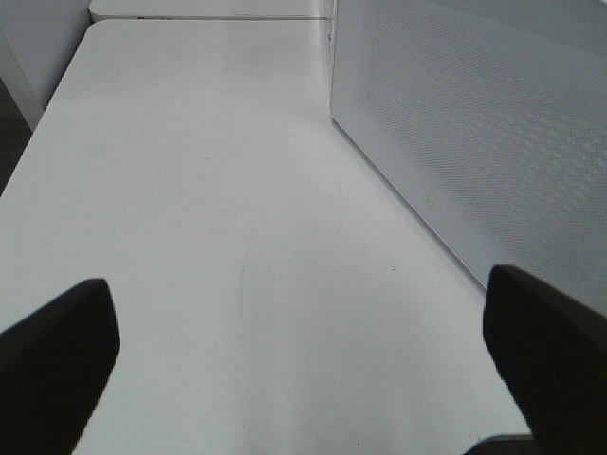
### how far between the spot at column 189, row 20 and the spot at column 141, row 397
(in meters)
Going straight from the spot at column 189, row 20 to the spot at column 141, row 397 covers 0.545 meters.

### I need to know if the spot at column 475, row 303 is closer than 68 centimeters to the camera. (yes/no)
Yes.

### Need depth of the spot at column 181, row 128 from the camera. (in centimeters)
Relative to the camera, the spot at column 181, row 128 sits at a depth of 54.5 centimeters.

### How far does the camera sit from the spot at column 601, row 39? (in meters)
The camera is separated from the spot at column 601, row 39 by 0.236 meters.

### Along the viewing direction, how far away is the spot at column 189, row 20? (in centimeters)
Along the camera's viewing axis, the spot at column 189, row 20 is 69.7 centimeters out.

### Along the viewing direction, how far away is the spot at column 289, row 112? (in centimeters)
Seen from the camera, the spot at column 289, row 112 lies at a depth of 56.4 centimeters.

